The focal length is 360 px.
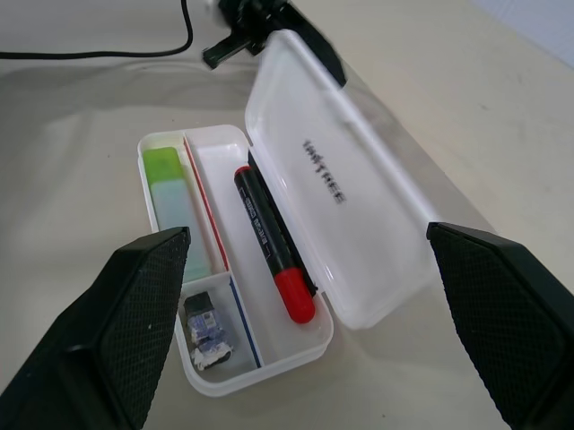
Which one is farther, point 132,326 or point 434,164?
point 434,164

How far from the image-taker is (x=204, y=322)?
0.687ft

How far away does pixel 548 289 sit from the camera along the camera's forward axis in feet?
0.208

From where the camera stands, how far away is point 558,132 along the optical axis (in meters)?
0.414

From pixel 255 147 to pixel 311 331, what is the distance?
5.67 inches

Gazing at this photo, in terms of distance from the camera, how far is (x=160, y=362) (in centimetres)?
7.6

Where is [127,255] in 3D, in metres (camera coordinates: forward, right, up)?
(0.073, -0.032, -0.008)

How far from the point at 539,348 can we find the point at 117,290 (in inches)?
2.94

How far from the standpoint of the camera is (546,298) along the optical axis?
2.42 inches

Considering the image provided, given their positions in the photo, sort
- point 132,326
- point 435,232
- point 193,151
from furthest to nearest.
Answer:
1. point 193,151
2. point 435,232
3. point 132,326

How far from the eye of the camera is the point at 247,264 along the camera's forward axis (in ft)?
0.793

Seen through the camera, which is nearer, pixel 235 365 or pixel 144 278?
pixel 144 278

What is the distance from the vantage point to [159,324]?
7.7 cm

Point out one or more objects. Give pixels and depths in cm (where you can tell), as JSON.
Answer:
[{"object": "red marker", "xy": [268, 242], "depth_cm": 23.4}, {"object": "open pencil case", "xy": [296, 187]}, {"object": "green highlighter", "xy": [169, 193], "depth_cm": 26.7}]

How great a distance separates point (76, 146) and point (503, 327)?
312 millimetres

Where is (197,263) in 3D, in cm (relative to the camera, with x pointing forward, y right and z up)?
(23.9, -5.7, -3.3)

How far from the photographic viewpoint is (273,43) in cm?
22.9

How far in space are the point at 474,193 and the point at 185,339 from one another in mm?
281
